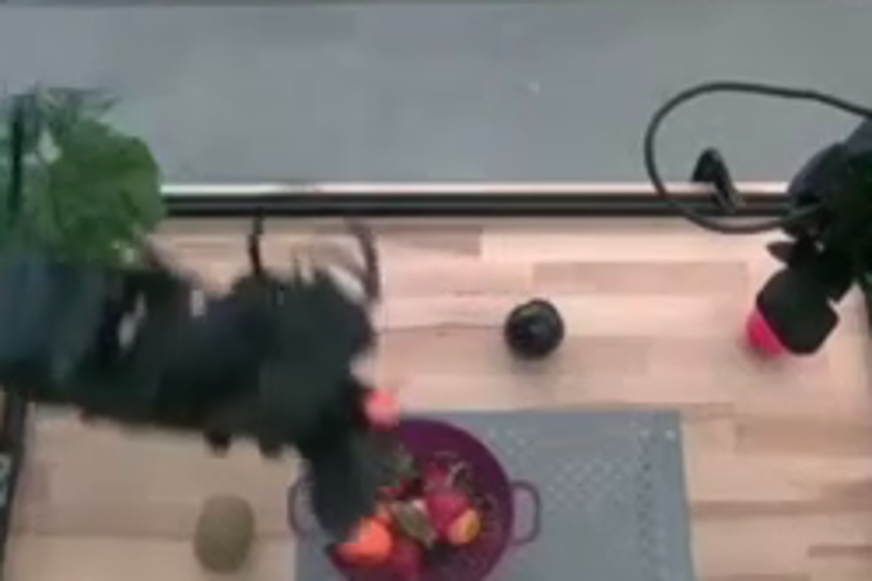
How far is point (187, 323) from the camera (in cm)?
54.9
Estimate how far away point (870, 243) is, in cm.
79.8
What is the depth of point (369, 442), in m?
0.639
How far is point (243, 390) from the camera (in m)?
0.541
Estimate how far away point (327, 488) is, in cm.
64.0
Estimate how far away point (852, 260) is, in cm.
82.6
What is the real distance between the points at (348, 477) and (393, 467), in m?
0.027
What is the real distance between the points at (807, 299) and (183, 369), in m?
0.489
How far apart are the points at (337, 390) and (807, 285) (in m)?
0.361
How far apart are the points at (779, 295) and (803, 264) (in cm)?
4.9
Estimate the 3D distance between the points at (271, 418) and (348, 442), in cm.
4.7
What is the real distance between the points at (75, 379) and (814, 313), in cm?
54.3
